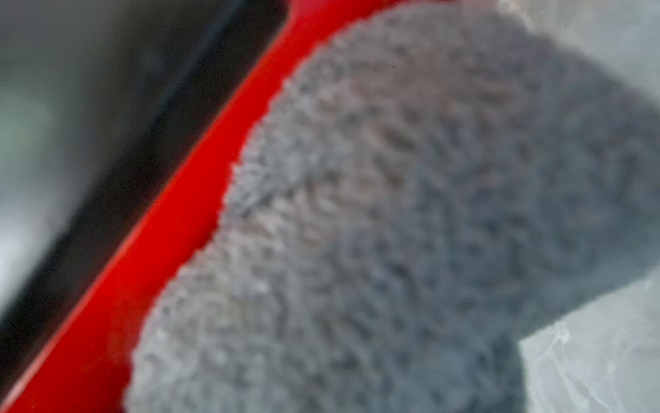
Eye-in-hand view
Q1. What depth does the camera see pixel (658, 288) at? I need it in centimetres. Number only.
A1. 21.2

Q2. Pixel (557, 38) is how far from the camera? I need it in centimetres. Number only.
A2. 22.0

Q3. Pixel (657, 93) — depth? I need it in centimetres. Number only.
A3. 21.6

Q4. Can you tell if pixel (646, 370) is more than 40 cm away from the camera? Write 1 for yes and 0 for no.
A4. 0

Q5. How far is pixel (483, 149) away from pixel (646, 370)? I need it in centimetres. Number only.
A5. 20.0

